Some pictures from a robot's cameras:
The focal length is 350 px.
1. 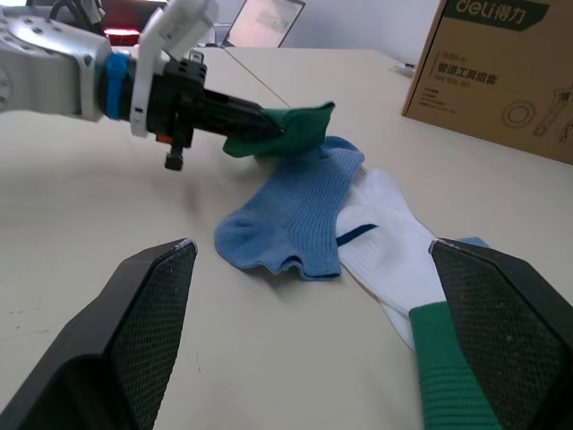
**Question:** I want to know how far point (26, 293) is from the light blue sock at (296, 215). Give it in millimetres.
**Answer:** 176 mm.

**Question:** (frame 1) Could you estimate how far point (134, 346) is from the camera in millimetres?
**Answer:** 63 mm.

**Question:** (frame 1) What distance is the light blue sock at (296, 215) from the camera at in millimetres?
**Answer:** 269 mm.

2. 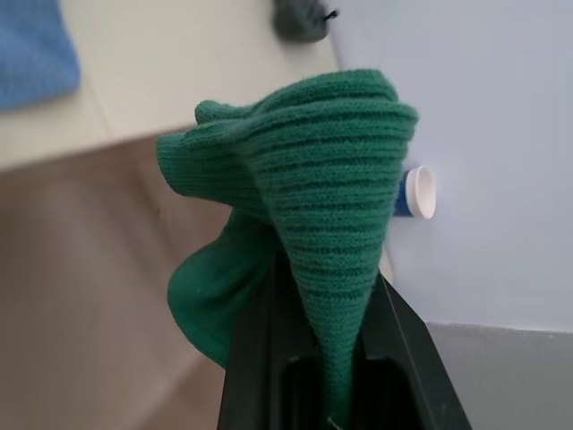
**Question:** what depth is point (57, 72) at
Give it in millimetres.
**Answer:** 187 mm.

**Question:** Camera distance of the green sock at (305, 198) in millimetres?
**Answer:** 57 mm.

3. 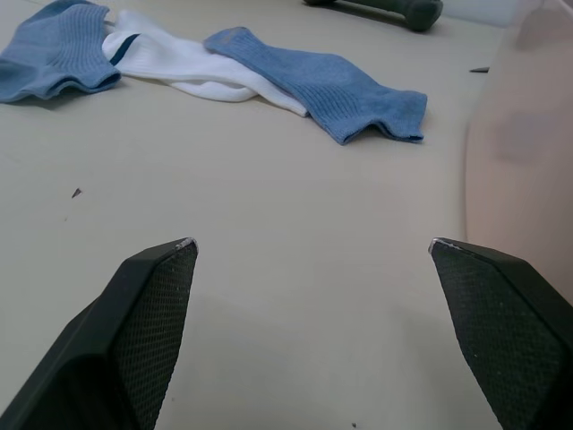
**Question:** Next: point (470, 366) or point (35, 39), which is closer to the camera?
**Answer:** Point (470, 366).

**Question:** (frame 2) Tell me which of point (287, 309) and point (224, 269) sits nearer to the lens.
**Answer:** Point (287, 309).

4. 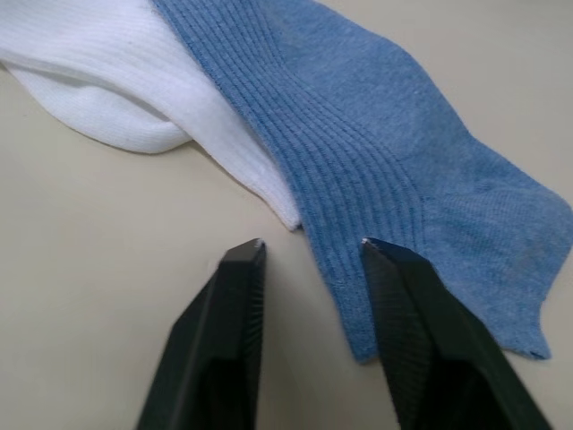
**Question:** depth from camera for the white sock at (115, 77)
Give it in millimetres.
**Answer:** 114 mm.

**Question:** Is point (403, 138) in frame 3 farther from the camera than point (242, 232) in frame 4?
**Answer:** Yes.

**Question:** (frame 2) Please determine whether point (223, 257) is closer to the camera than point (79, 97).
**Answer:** Yes.

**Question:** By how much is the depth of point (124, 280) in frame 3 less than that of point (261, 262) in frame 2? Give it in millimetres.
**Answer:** 28 mm.

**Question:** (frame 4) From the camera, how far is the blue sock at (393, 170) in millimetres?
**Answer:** 110 mm.

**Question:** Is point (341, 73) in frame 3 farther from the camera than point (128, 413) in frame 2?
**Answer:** Yes.

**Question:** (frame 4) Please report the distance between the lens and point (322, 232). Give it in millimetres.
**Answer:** 102 mm.

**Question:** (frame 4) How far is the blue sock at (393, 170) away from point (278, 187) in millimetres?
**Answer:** 37 mm.

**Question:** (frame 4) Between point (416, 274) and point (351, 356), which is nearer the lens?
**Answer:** Point (416, 274).

